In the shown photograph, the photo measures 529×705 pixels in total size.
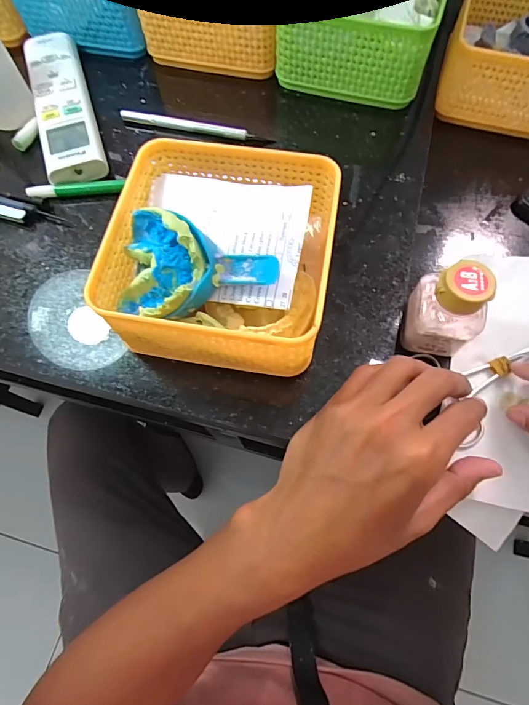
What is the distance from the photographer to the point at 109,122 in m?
0.345

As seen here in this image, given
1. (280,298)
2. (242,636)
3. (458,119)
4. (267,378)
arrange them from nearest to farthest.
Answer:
1. (280,298)
2. (267,378)
3. (458,119)
4. (242,636)

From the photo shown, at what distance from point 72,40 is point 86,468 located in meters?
0.467

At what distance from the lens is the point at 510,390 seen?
267 millimetres

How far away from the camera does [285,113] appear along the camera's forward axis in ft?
1.139

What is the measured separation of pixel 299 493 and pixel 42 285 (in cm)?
23.7

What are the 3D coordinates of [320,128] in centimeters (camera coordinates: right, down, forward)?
(4.9, -19.7, 33.7)

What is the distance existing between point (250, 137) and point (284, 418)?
0.801ft

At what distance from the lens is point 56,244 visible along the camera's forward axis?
302 mm

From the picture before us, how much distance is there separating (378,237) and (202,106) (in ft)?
0.685

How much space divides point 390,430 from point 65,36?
0.450 metres

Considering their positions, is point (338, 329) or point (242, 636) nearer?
point (338, 329)

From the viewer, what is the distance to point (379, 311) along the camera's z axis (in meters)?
0.272

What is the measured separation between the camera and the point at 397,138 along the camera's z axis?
332mm

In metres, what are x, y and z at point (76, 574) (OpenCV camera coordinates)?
(-0.218, 0.257, 0.445)

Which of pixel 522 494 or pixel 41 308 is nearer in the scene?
pixel 522 494

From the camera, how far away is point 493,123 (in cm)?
35.0

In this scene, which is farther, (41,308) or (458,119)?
(458,119)

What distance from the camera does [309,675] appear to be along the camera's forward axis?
0.348 metres

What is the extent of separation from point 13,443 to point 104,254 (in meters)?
1.184

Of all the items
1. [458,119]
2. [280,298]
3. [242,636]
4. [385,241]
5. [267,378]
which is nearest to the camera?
[280,298]

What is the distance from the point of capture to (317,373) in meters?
0.257

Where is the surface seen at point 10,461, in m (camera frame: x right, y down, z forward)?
(-0.770, 0.331, 1.162)
